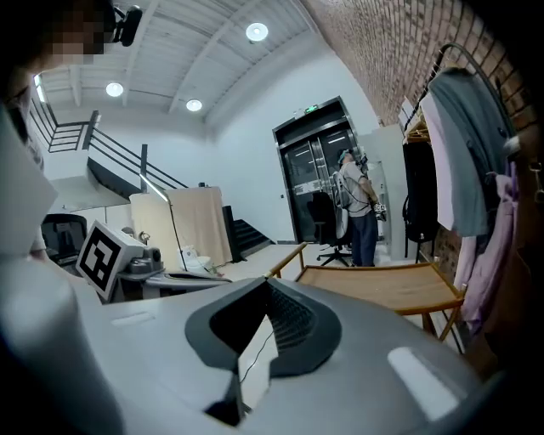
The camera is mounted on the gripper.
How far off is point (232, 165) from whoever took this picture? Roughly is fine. ~4.0 m
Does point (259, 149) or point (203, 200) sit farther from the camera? point (259, 149)
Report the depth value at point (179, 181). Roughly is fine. ~3.4 m
